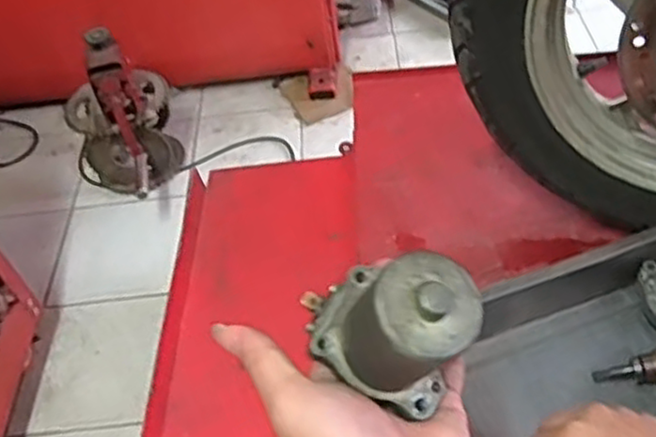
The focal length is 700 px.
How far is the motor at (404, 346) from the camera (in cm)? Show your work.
Edges: (301, 304), (446, 388)
Real size ≈ 7.8 cm
Size in the image = √((446 - 301)² + (388 - 304)²) = 168 px
Depth = focal length · real size / size in the image = 700 · 7.8 / 168 = 32.5 cm
